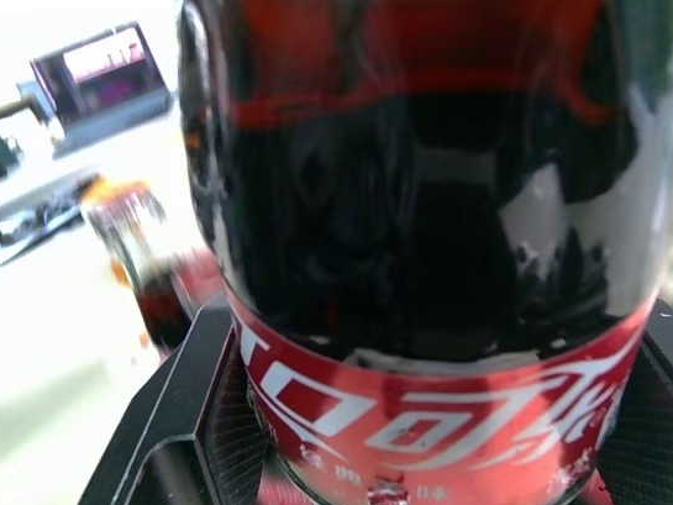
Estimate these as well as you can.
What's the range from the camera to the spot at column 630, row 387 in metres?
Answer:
0.065 metres
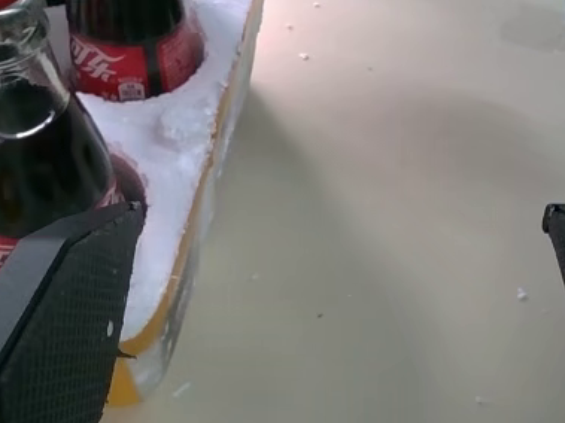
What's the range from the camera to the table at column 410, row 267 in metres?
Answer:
0.302 metres
